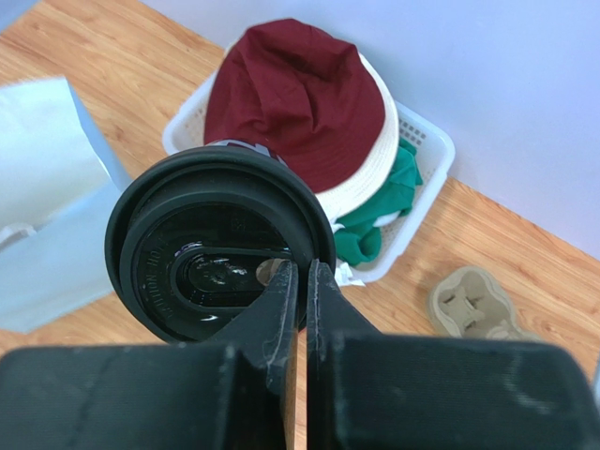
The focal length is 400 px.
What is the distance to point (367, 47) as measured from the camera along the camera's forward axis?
553 millimetres

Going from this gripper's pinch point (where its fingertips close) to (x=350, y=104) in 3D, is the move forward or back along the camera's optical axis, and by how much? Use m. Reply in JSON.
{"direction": "forward", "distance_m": 0.310}

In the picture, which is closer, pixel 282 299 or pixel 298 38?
pixel 282 299

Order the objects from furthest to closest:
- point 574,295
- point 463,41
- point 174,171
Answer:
1. point 574,295
2. point 463,41
3. point 174,171

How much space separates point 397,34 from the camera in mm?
513

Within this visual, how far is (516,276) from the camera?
632 mm

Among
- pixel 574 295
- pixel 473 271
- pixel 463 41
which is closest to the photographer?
pixel 463 41

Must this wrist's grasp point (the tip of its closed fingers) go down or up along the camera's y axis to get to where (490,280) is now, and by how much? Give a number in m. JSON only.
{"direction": "down", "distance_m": 0.061}

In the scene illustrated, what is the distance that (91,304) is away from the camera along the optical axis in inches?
21.73

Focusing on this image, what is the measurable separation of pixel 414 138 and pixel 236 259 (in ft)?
1.679

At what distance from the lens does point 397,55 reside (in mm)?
540

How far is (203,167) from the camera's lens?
145 mm

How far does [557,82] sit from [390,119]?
0.622ft

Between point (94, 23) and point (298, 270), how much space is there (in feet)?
2.553

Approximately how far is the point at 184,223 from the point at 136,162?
54.0 centimetres

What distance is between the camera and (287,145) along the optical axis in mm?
466

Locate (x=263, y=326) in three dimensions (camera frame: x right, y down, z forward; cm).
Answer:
(-0.8, 2.1, 8.5)

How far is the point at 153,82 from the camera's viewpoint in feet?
2.249

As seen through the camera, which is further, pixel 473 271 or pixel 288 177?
pixel 473 271

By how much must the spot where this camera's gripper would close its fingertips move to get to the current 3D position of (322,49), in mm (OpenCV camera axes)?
(24, -208, 289)

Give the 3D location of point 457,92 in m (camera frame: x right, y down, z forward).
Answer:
(0.211, -0.178, 0.538)

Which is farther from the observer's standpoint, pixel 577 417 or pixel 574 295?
pixel 574 295

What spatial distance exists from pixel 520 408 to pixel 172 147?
1.787 feet

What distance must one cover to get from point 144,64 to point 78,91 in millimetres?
118

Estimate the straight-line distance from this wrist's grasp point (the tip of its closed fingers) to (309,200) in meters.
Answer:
0.027

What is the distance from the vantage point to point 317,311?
0.095 meters

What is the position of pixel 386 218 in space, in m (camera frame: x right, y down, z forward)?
(0.116, -0.008, 0.539)
